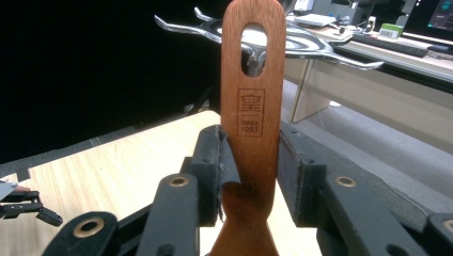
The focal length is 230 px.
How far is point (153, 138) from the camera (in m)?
0.668
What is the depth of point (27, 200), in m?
0.383
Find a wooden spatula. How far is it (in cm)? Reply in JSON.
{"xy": [250, 107], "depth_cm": 9.2}
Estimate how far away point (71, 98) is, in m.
0.901
